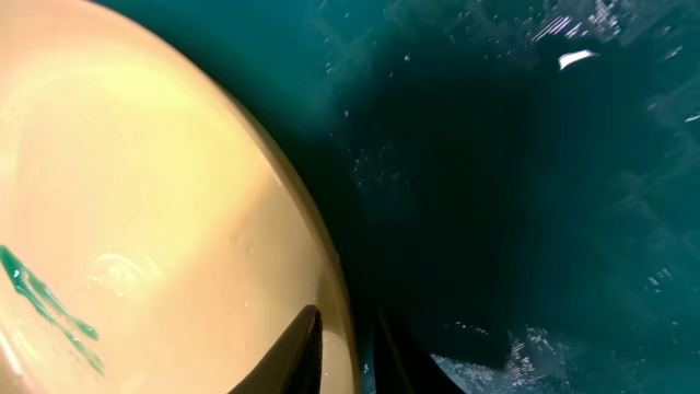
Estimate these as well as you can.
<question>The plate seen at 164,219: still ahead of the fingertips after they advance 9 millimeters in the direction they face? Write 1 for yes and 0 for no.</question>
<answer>1</answer>
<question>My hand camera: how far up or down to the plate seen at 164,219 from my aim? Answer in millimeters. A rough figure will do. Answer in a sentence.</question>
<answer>The up/down move of the end effector in its own frame that lines it up with the plate seen at 164,219 is 21 millimeters up.</answer>
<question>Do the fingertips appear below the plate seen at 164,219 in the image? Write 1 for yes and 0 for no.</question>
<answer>1.</answer>
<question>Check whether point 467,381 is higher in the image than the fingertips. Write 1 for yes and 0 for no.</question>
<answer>0.</answer>
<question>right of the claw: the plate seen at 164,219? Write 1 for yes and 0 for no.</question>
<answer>0</answer>
